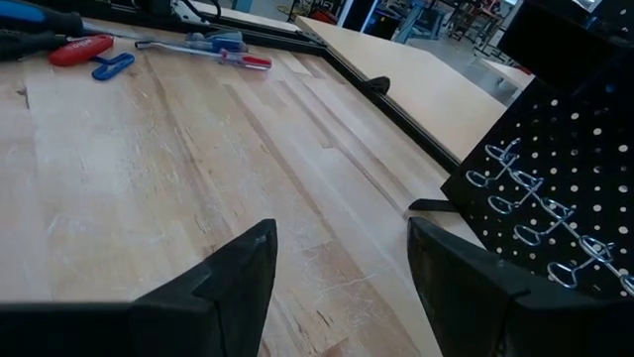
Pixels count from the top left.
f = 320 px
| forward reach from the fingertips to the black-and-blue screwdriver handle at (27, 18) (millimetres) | 294 |
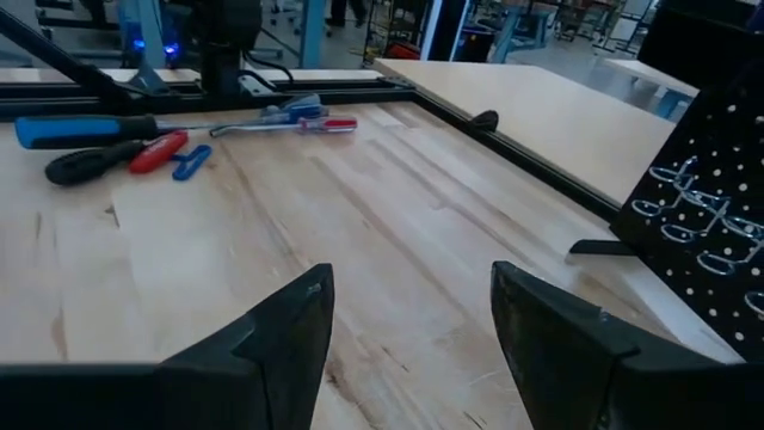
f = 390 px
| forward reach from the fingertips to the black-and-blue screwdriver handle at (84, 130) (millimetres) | 303 |
